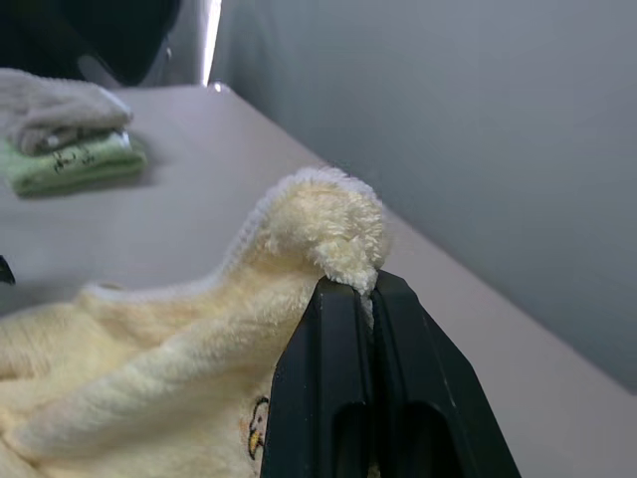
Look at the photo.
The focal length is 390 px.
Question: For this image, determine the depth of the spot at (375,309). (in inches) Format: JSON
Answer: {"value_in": 3}

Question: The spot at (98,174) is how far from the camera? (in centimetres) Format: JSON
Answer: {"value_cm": 52}

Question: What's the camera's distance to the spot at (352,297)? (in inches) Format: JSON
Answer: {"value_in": 3}

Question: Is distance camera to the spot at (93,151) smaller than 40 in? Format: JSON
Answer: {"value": true}

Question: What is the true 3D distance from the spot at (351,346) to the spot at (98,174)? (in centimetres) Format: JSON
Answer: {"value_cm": 55}

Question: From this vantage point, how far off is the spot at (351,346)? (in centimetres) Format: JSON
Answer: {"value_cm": 7}

